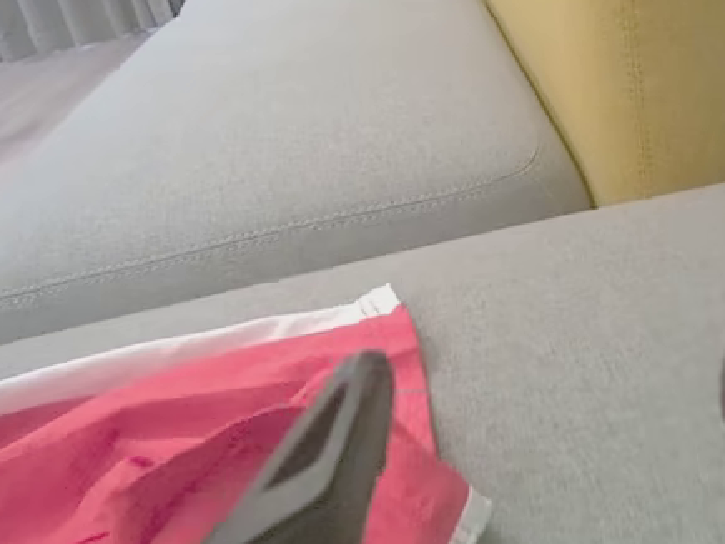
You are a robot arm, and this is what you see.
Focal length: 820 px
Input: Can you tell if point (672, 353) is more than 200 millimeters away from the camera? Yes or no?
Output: Yes
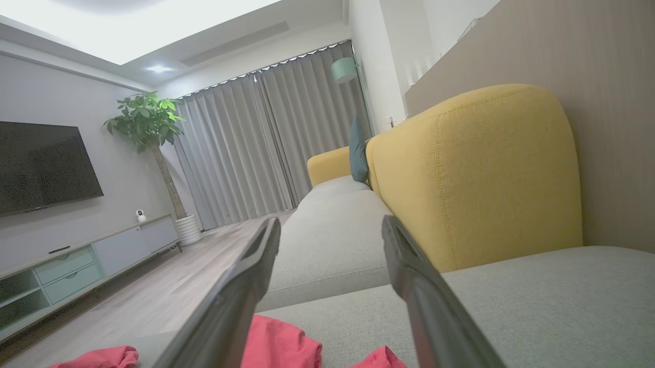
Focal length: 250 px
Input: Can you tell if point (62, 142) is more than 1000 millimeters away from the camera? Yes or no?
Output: Yes
